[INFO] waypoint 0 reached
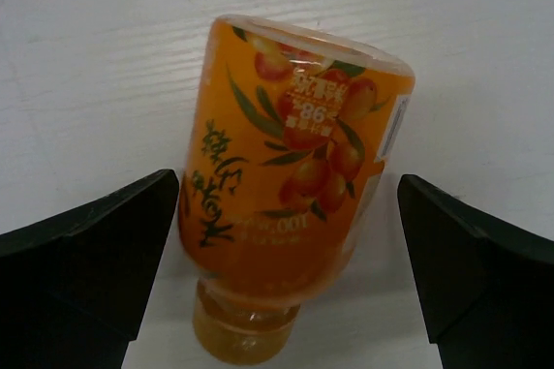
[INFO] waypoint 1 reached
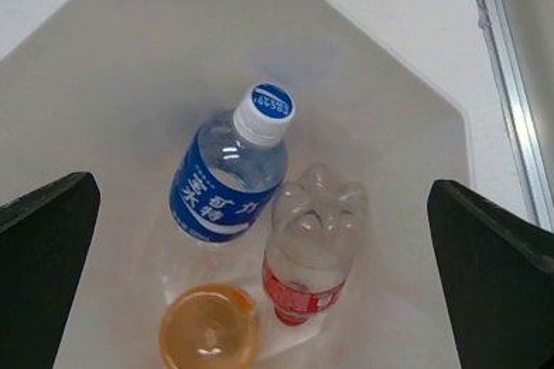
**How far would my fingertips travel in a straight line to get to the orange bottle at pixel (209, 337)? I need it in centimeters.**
25 cm

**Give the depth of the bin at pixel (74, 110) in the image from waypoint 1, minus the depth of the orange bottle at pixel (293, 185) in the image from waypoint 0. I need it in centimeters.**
17 cm

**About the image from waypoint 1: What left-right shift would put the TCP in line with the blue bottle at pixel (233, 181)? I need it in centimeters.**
Left: 2 cm

